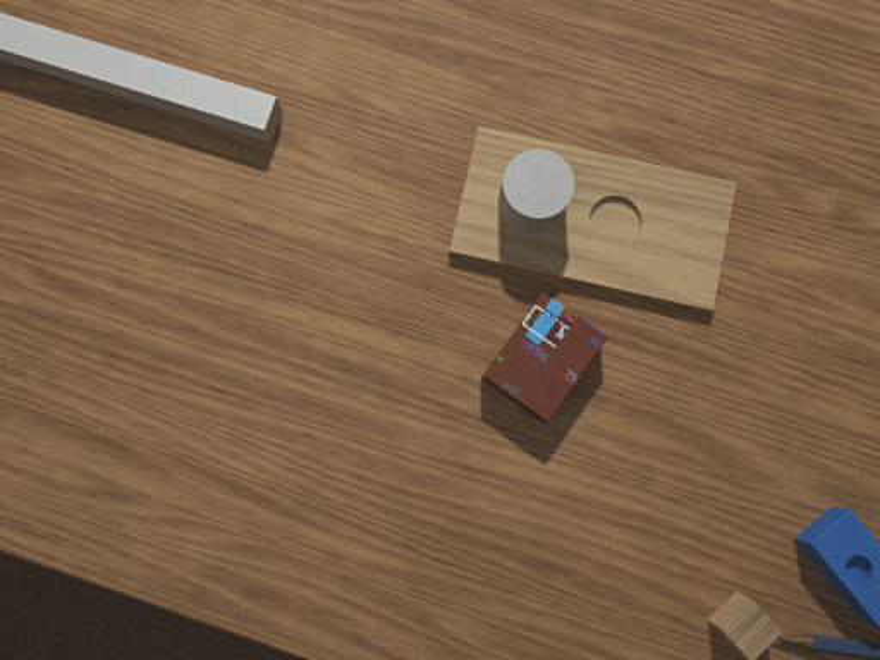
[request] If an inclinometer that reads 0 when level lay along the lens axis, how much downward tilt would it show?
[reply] 82 deg
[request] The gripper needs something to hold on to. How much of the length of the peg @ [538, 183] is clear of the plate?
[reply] 0.04 metres
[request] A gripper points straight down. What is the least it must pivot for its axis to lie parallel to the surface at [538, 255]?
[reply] 90 deg
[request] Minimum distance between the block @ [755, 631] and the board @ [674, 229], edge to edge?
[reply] 0.19 metres
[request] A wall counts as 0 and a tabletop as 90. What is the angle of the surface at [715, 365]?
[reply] 90 deg
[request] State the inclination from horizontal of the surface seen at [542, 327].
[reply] 0 deg
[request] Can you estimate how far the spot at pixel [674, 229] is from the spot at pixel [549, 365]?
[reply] 0.13 metres
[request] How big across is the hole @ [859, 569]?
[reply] 0.02 metres
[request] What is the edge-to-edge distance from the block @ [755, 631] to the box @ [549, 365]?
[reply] 0.17 metres
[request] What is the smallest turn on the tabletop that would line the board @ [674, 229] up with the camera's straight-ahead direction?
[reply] 77 deg
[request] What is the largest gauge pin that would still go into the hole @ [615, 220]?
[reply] 0.04 metres
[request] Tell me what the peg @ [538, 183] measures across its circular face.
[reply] 0.05 metres
